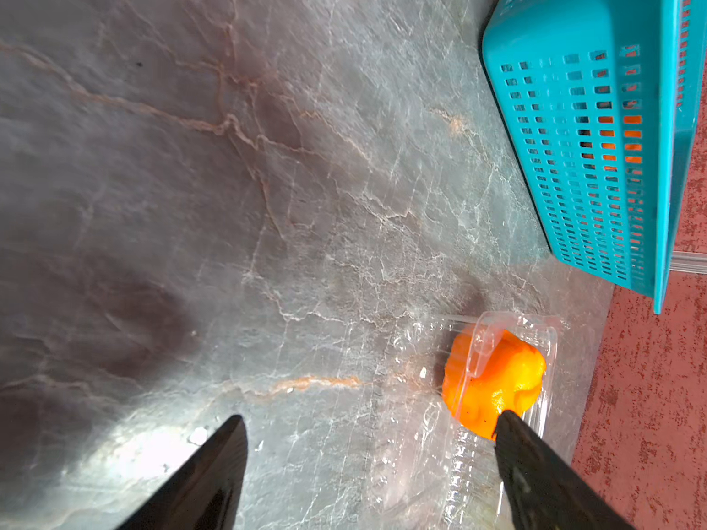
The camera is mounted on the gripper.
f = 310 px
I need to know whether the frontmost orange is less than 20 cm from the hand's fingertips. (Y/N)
Y.
